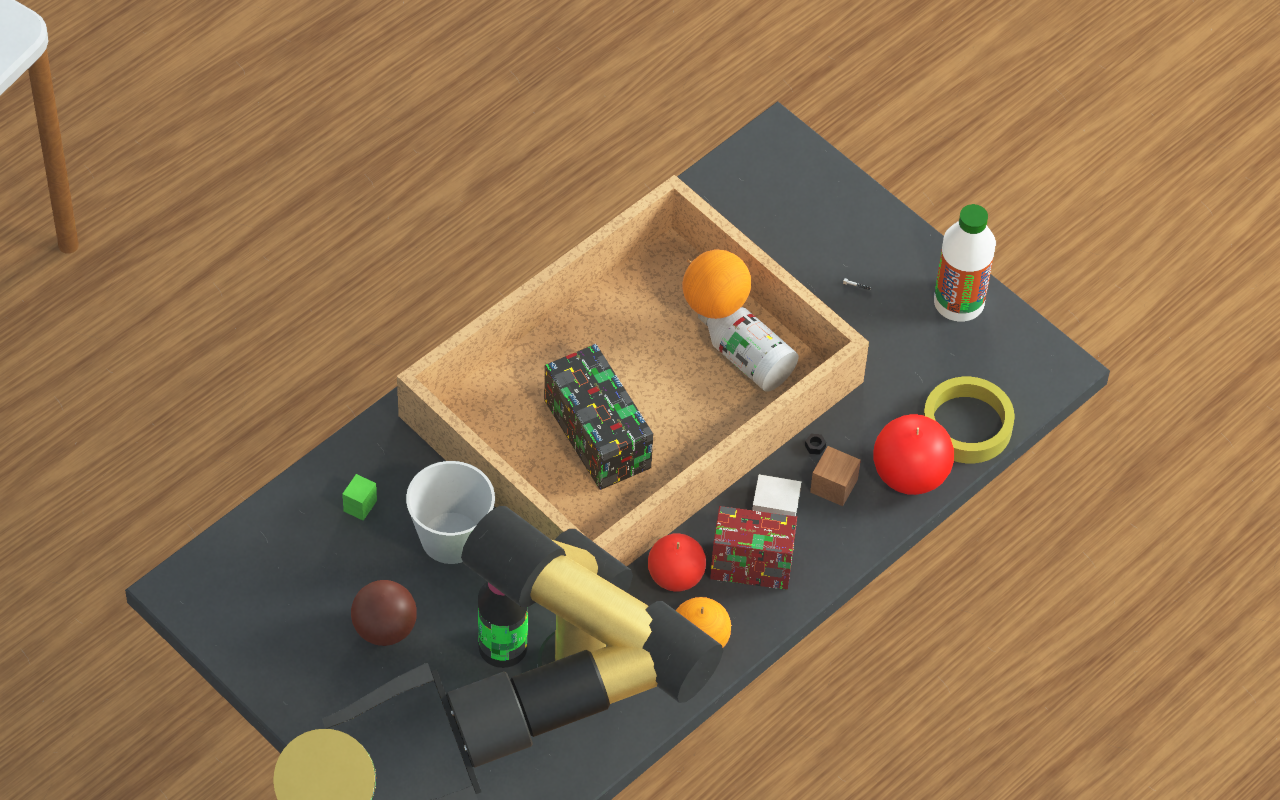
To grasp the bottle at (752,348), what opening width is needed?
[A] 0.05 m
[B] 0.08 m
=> A
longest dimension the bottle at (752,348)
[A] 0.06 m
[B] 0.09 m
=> B
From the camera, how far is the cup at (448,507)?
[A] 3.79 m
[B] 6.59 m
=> A
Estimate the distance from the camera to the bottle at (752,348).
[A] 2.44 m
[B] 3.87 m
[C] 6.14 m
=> B
